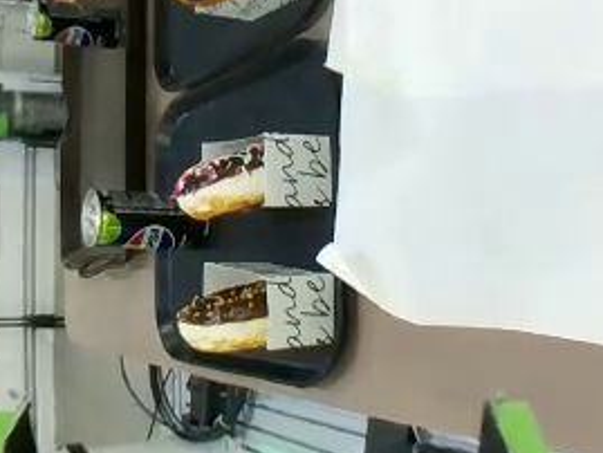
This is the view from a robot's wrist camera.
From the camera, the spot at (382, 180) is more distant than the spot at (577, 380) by 86 mm.
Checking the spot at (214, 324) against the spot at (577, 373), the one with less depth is the spot at (577, 373).
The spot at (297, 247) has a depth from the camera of 635 mm.
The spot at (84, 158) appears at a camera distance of 1117 mm.
